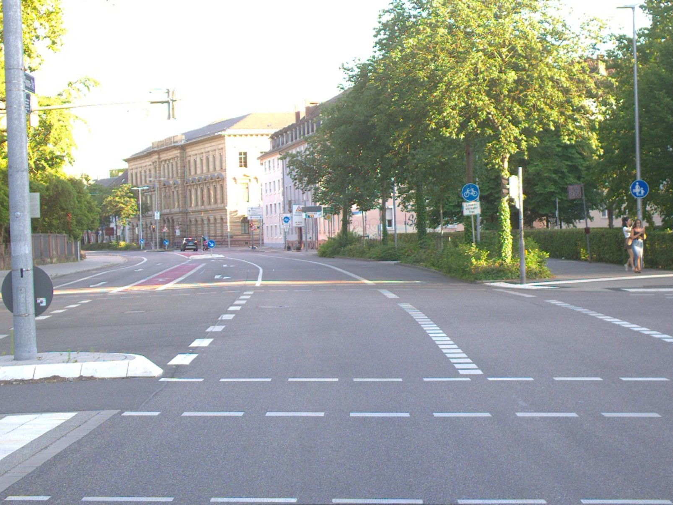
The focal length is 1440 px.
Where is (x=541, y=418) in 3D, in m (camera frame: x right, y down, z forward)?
(1.72, 1.39, 12.07)

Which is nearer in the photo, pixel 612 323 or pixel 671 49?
pixel 612 323

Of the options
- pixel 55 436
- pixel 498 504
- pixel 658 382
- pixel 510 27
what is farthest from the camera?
pixel 510 27

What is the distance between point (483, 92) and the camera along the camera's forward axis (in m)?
41.5

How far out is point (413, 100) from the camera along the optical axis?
43434mm

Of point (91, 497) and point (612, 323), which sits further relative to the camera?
point (612, 323)

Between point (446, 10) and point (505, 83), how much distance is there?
12.2 feet

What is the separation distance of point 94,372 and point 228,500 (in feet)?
24.4

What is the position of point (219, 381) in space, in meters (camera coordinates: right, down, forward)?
(-1.23, 1.34, 15.18)

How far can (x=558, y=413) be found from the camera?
40.5 ft

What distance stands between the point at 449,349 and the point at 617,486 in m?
10.5

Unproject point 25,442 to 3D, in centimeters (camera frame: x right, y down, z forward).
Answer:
(-228, 138, 1058)

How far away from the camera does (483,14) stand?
4143 cm

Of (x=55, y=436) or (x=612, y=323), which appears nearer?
(x=55, y=436)

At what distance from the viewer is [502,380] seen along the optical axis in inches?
596

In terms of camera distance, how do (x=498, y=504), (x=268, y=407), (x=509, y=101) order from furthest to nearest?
(x=509, y=101) > (x=268, y=407) > (x=498, y=504)

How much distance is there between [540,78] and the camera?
1697 inches

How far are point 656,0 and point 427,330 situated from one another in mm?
36775

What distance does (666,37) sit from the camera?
2148 inches

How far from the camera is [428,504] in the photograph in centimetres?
824

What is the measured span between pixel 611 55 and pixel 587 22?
3630 millimetres

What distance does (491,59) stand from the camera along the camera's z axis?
1569 inches

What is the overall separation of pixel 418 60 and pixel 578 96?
559 centimetres
